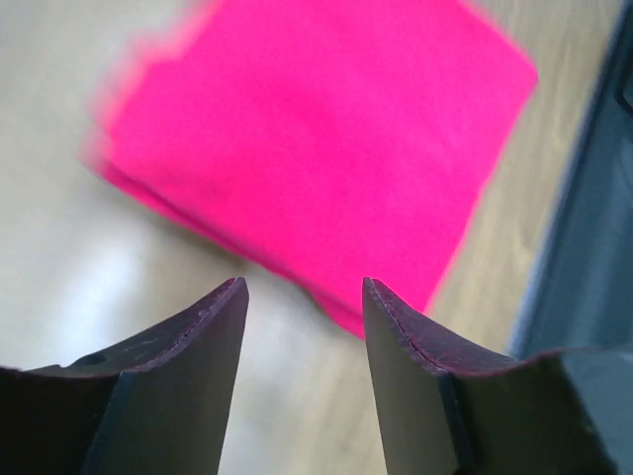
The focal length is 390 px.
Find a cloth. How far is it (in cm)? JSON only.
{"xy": [323, 136], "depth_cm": 22.7}
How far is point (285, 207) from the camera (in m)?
0.219
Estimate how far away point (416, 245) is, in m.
0.243
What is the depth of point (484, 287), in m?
0.310
